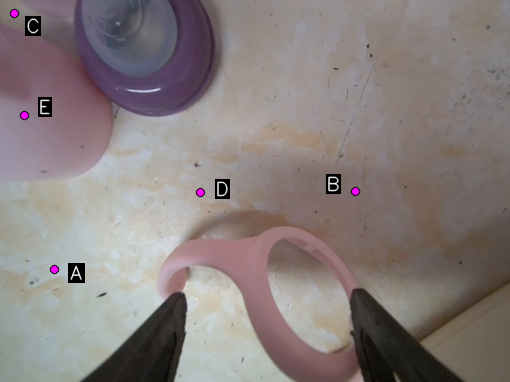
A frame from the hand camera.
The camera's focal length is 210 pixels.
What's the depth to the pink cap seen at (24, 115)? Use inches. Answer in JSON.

{"value_in": 3.5}

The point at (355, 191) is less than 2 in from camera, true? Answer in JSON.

{"value": false}

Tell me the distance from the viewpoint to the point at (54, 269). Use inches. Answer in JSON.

{"value_in": 5.4}

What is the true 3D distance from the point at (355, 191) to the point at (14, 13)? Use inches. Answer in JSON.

{"value_in": 8.4}

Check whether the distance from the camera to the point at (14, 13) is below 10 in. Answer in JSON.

{"value": true}

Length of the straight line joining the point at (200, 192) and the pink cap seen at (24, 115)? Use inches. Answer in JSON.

{"value_in": 3.1}

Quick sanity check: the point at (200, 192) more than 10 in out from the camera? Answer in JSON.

{"value": false}

